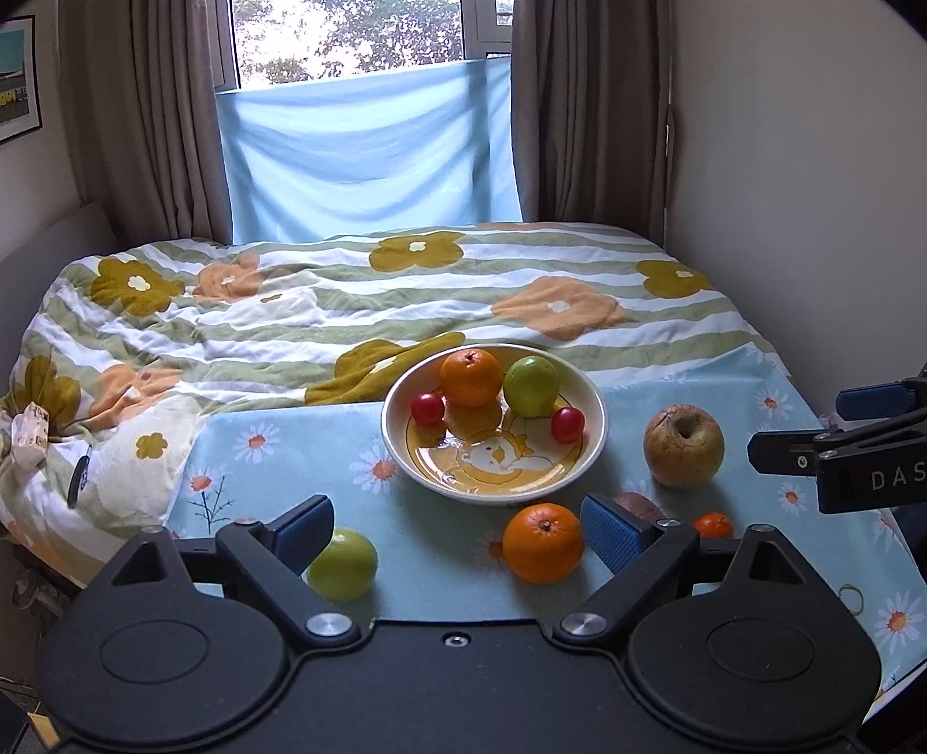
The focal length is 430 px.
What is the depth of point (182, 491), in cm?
34.7
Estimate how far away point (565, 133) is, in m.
1.244
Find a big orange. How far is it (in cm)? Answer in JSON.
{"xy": [542, 543], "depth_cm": 27.2}
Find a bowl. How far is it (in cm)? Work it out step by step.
Location: (487, 456)
Endpoints: (381, 424), (607, 424)
Size in pixels = 607 - 381 = 226 px
Actual size: about 19.6 cm
Depth = focal length * actual size / size in pixels = 430 * 19.6 / 226 = 37.3 cm
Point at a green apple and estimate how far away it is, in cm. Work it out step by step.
Location: (532, 380)
Endpoints: (531, 356), (531, 417)
Size in pixels = 417 - 356 = 61 px
Actual size: about 5.6 cm
Depth = focal length * actual size / size in pixels = 430 * 5.6 / 61 = 39.5 cm
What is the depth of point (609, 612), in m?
0.065
